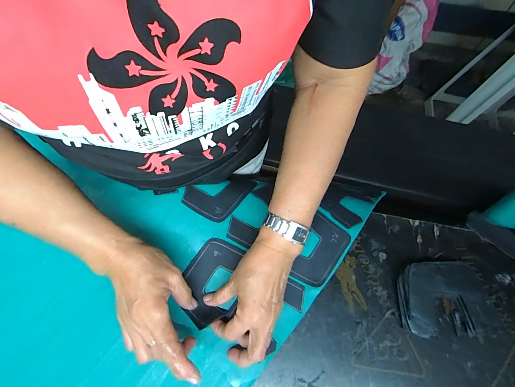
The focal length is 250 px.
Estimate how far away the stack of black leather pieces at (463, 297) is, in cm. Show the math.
Edge pixels: (398, 300), (488, 301)
Physical size ≈ 11.9 cm
Size in pixels = √((488 − 398)² + (301 − 300)²) = 90 px
Distance from the camera = focal length × physical size / size in pixels = 250 × 11.9 / 90 = 33.1 cm
